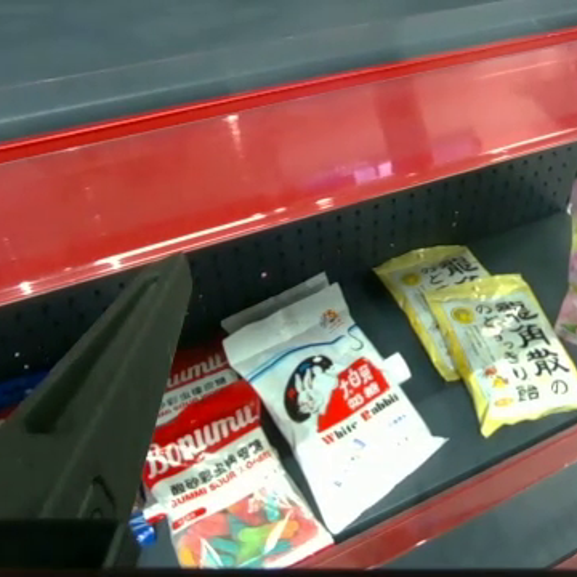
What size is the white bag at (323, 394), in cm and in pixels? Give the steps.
Actual size ~ 21.5 cm
Opposite edges: (269, 316), (390, 490)
Size in the image = sqrt((390 - 269)**2 + (490 - 316)**2) = 212 px
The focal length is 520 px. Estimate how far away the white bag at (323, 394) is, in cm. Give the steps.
Distance from the camera = focal length * actual size / size in the image = 520 * 21.5 / 212 = 52.7 cm
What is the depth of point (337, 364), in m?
0.540
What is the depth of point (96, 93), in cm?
15.2
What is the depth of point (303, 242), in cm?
62.0
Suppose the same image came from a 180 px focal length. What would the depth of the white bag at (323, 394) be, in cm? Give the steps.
Distance from the camera = focal length * actual size / size in the image = 180 * 21.5 / 212 = 18.3 cm
